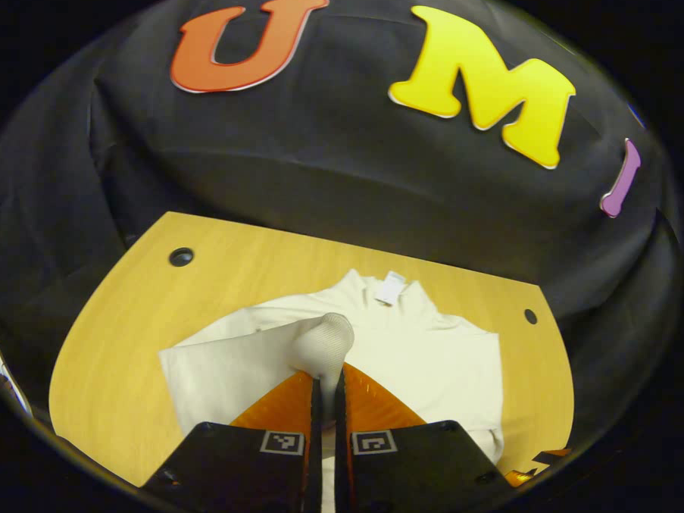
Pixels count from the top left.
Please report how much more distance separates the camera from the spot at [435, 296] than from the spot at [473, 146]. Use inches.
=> 5.4
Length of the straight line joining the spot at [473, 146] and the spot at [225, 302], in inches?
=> 19.5
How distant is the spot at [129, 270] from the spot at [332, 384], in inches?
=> 18.7
